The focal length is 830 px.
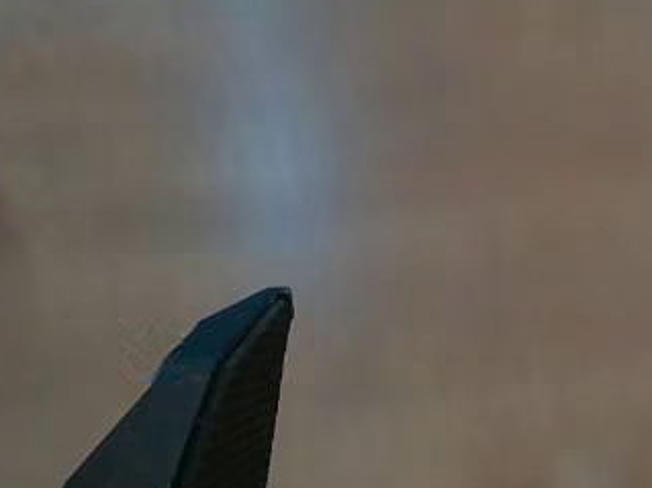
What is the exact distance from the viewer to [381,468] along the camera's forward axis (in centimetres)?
22.0

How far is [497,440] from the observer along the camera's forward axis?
224 millimetres

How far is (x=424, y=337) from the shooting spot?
0.258 m

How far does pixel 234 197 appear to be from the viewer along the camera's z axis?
337mm

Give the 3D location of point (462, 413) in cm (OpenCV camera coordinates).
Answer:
(3.9, 4.8, 23.3)

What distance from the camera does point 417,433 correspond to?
22.8cm

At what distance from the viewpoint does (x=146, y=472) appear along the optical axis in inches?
2.95

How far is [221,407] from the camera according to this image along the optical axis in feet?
0.273

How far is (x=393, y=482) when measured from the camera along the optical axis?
0.217m

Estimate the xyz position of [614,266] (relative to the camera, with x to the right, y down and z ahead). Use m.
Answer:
(0.102, 0.008, 0.283)

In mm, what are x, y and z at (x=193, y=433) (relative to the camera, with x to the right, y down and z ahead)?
(-12, 17, 79)

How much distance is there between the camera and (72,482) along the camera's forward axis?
0.253ft
